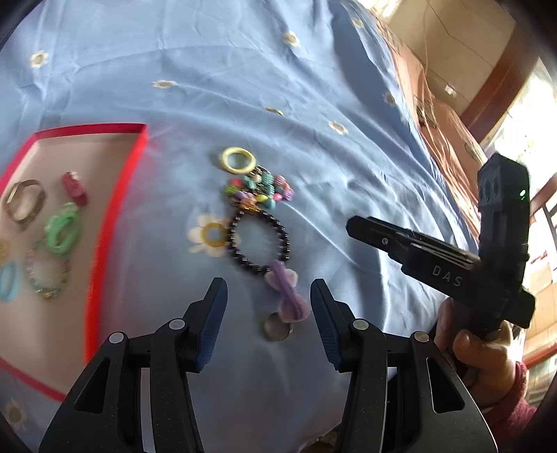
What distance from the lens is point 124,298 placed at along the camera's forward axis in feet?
0.429

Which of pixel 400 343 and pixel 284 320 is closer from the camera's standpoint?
pixel 400 343

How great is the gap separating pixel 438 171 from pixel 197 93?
684 mm

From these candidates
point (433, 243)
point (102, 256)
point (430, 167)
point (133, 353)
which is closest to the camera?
point (133, 353)

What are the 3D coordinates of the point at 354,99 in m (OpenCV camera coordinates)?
(0.233, -0.352, 0.474)

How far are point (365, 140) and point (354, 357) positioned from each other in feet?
1.382

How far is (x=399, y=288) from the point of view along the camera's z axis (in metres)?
0.209

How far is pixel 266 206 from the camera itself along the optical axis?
0.719 ft

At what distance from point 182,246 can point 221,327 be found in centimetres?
7.5

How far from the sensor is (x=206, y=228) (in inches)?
7.43

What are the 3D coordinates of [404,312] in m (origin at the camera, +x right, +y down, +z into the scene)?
(0.154, 0.094, 0.196)

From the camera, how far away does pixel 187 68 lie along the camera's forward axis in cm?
30.5

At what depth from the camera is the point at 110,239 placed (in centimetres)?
14.8

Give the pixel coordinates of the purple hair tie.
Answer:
(287, 296)

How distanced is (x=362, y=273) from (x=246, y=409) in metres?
0.165

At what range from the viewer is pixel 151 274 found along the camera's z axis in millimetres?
149

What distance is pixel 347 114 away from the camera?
0.461 m

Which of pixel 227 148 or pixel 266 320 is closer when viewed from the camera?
pixel 266 320
